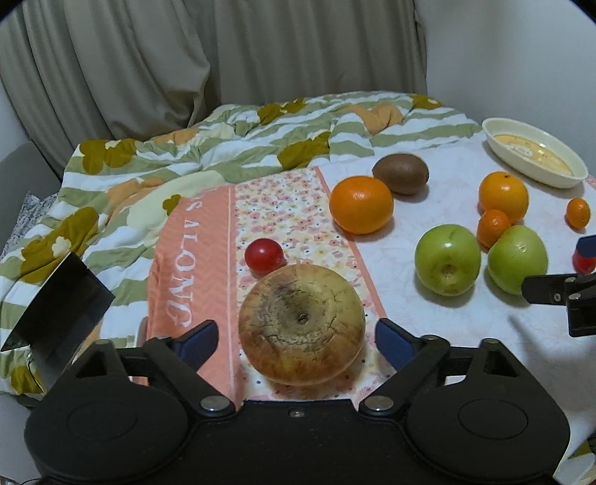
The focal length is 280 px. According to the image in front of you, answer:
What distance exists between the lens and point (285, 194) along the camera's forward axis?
0.314 m

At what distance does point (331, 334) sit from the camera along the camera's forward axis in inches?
5.29

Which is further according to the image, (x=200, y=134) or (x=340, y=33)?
(x=340, y=33)

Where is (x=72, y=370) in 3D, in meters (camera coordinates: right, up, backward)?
(-0.076, -0.037, -0.065)

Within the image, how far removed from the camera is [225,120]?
3.455 feet

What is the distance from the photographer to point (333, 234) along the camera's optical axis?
0.257m

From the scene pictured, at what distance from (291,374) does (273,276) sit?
5.4 centimetres

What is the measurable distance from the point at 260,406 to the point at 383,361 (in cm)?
12.9

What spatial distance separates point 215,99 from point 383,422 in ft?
4.792

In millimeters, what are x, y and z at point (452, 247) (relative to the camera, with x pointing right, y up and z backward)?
(104, 9, -167)

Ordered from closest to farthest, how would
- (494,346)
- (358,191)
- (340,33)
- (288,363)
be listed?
1. (494,346)
2. (288,363)
3. (358,191)
4. (340,33)

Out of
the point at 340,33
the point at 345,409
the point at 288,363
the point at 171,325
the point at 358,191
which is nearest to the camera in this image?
the point at 345,409

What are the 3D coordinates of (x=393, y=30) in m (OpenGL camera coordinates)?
(0.505, 1.212, -1.029)

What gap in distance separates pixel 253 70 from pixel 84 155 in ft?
2.907

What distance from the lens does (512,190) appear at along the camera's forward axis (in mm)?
202

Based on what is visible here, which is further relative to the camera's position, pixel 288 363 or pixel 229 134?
pixel 229 134

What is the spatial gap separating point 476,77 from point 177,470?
136.8 centimetres

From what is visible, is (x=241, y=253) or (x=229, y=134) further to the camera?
(x=229, y=134)

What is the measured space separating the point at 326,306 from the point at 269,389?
0.074 m

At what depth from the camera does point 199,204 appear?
31.6cm

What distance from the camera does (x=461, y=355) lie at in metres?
0.086

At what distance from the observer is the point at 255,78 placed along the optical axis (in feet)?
3.879

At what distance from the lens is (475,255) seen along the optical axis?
0.168 meters
